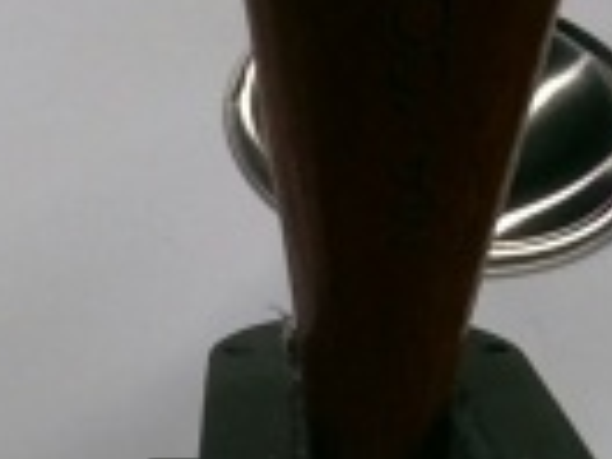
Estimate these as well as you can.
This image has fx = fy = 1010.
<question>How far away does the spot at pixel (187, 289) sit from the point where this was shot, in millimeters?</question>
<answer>Around 299 mm.</answer>
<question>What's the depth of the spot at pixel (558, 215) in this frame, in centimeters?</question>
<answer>Somewhere near 32.5 cm.</answer>
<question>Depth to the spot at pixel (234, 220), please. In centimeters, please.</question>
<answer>About 32.0 cm from the camera.</answer>
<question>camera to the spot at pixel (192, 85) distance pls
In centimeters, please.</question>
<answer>Looks like 36.4 cm.</answer>
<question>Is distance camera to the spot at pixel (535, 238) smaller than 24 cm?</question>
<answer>no</answer>
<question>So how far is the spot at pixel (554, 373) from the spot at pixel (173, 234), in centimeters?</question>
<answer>Just about 12.1 cm.</answer>
